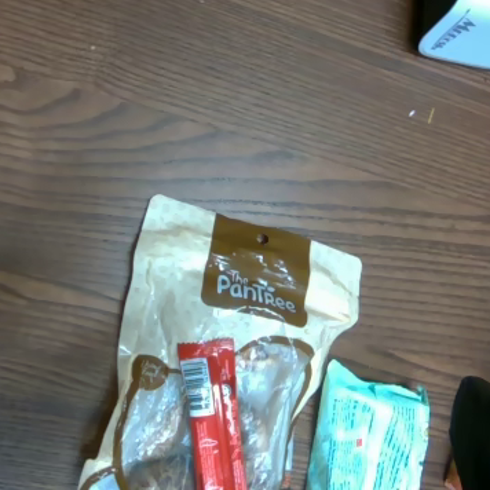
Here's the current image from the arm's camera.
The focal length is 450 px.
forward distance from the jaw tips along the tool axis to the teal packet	13.4 cm.
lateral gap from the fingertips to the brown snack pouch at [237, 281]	1.7 cm to the right.
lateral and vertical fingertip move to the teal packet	10.4 cm to the right; 16.6 cm down.
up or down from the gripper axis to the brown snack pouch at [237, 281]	Down.
